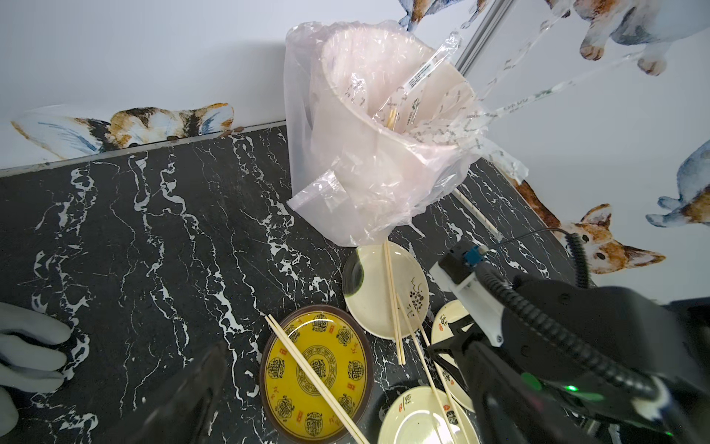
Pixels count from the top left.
From the camera, the sleeves at pixel (x=422, y=73) are more distant than the bin liner at pixel (x=346, y=184) by 5.8 centimeters.
From the camera, the spot at (x=335, y=421) is more distant than the spot at (x=316, y=162) by 4.2 centimeters.
From the camera, the spot at (x=57, y=353) is more distant than the spot at (x=503, y=162) by 4.9 centimeters.
By my estimate, the spot at (x=538, y=150) is 64.0 centimeters from the camera.
The spot at (x=381, y=286) sits 41.0 centimeters from the camera.
The camera sees the spot at (x=321, y=242) at a depth of 42.4 centimeters.
